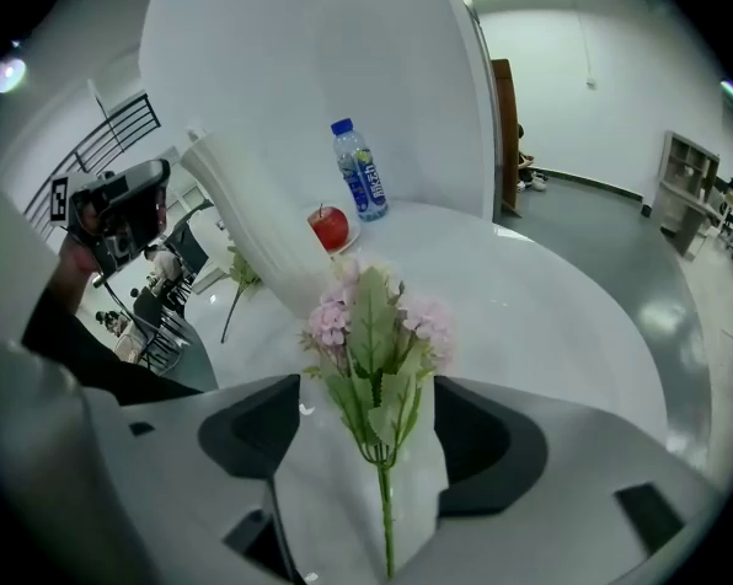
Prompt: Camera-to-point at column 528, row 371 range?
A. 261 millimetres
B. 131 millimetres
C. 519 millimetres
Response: B.

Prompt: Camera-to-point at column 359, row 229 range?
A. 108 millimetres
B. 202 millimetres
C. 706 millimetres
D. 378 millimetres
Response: D.

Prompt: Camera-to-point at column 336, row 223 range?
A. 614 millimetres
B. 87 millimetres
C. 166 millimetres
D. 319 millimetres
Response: D.

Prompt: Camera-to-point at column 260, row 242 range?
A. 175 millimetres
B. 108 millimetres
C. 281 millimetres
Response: A.

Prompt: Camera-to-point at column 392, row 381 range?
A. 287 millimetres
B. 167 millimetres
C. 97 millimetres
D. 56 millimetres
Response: C.

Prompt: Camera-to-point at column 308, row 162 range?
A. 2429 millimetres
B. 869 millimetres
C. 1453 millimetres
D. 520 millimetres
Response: D.

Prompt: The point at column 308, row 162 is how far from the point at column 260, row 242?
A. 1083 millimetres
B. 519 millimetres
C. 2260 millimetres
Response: B.

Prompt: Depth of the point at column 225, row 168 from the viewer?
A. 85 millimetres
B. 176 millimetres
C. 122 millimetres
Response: C.

